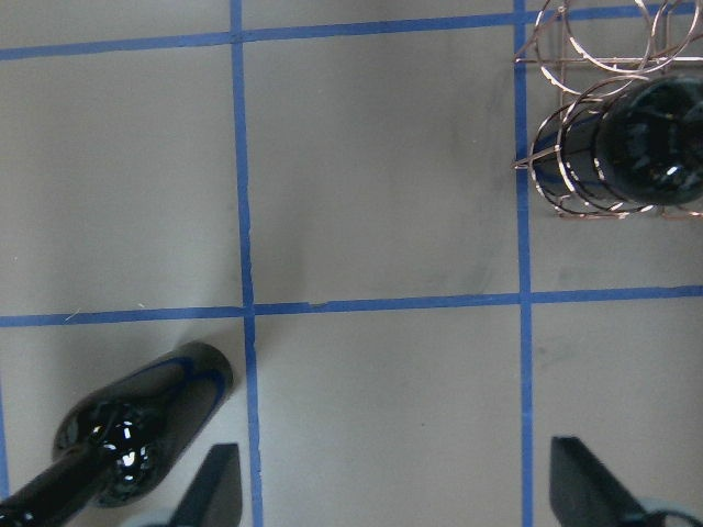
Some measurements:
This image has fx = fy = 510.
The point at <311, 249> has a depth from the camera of 45 cm.
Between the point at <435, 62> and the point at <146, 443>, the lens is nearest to the point at <146, 443>.
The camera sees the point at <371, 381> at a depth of 45 cm.
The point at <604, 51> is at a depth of 43 cm.
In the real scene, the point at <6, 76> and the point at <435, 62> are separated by 38 cm, point to point.
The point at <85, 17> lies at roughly 44 cm from the camera.
